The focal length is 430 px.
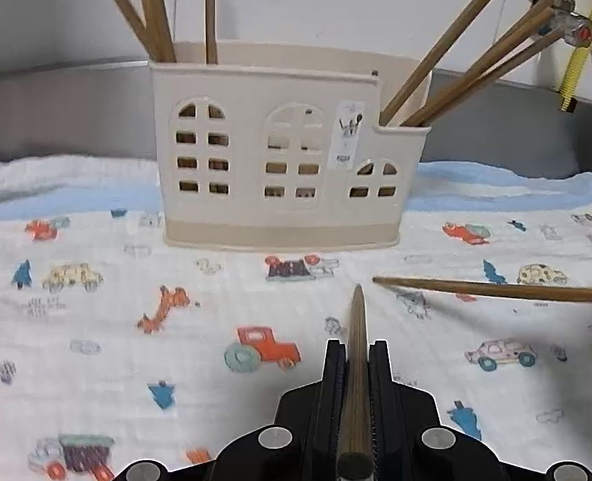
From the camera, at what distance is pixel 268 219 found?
0.32 meters

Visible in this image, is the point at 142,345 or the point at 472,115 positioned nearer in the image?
the point at 142,345

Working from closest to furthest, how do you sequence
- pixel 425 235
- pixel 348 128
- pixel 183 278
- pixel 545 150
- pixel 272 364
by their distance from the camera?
pixel 272 364, pixel 348 128, pixel 183 278, pixel 425 235, pixel 545 150

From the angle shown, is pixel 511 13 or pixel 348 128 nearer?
pixel 348 128

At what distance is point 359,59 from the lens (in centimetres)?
30.2

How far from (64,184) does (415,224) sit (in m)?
0.33

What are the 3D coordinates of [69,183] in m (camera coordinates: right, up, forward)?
(-0.214, 0.053, 0.360)

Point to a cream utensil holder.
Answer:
[285, 156]

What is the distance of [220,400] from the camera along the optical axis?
0.23 m

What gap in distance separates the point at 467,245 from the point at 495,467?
0.32 metres

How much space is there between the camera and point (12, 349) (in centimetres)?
23.1

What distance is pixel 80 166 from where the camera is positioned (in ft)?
1.19

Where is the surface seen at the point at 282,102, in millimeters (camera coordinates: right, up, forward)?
(-10, 85, 256)

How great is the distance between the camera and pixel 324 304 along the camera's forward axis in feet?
0.96

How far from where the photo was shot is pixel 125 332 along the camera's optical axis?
0.843 feet

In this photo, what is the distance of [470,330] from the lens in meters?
0.28

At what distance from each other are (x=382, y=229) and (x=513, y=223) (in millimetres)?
160

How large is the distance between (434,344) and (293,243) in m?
0.13

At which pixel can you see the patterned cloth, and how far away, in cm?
[76, 352], 24.0 cm
